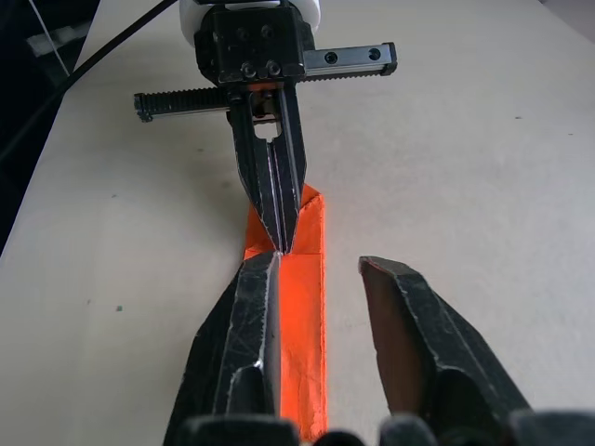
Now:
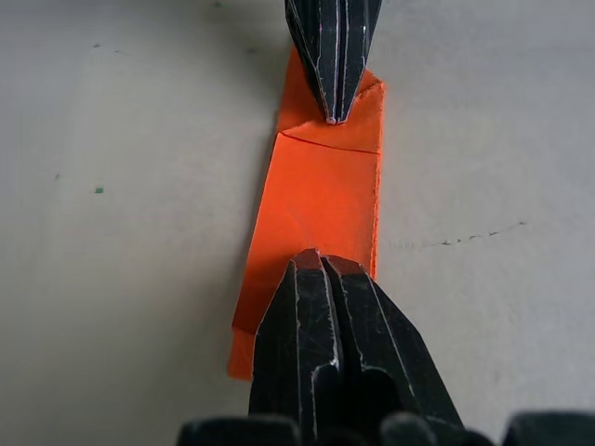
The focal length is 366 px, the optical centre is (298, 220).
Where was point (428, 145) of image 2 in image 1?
[360, 242]
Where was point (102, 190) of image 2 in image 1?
[121, 308]
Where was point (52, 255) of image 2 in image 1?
[86, 362]
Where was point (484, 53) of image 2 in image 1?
[402, 161]
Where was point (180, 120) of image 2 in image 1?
[175, 246]
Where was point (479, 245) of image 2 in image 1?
hidden
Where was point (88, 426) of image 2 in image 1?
out of view
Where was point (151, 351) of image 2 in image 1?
[159, 429]
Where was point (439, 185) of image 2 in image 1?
hidden
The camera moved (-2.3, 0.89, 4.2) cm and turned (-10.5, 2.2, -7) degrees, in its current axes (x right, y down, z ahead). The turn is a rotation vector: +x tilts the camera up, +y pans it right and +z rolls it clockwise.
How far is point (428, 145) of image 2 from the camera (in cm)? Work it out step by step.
Match in image 1: (360, 242)
Lens distortion: small
With the camera's turn undone = (360, 242) rotated by (10.5, -2.2, 7) degrees = (347, 181)
Shift in x = 347 - 428 = -81 px
Pixels from centre = 347 - 298 = 49 px
Depth = (focal length * move right - pixels from centre * move ahead) / shift = (366 * (-2.3) - 49 * 4.2) / (-81) = (-841.8 - 205.8) / (-81) = -1047.6 / (-81) = 12.9 cm
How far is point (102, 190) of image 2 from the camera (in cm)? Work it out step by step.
Match in image 1: (121, 308)
Lens distortion: small
With the camera's turn undone = (121, 308) rotated by (10.5, -2.2, 7) degrees = (102, 218)
Shift in y = 218 - 190 = 28 px
Pixels from centre = 218 - 220 = -2 px
Depth = (focal length * move down - pixels from centre * move ahead) / shift = (366 * 0.89 - (-2) * 4.2) / 28 = (325.74 - (-8.4)) / 28 = 334.14 / 28 = 11.9 cm
